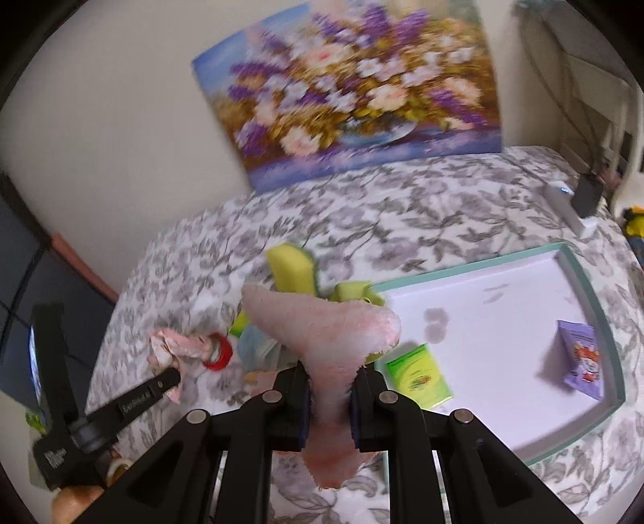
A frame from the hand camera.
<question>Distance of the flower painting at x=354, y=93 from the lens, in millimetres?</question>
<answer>368</answer>
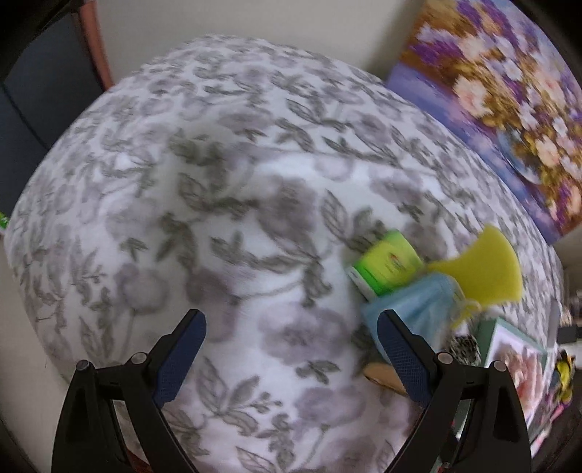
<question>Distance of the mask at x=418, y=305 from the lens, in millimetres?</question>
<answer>145</answer>
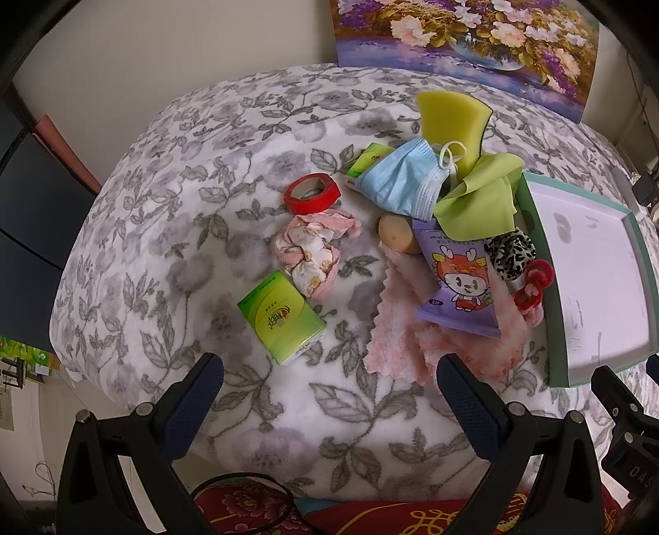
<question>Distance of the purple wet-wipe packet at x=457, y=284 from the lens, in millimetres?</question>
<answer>147</answer>
